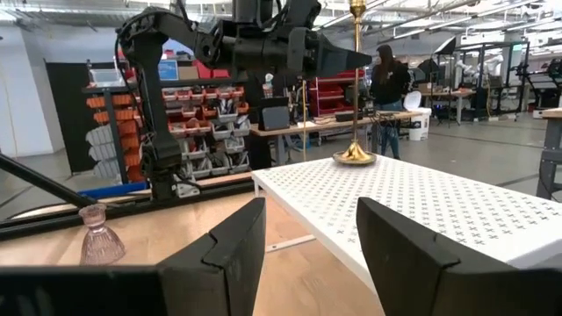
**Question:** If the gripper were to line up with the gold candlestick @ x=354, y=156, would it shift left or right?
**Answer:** Right

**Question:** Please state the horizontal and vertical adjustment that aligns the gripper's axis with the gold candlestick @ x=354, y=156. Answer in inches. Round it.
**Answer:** Right by 4 inches, down by 4 inches

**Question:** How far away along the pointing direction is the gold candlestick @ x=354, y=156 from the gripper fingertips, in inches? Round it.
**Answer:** Roughly 13 inches

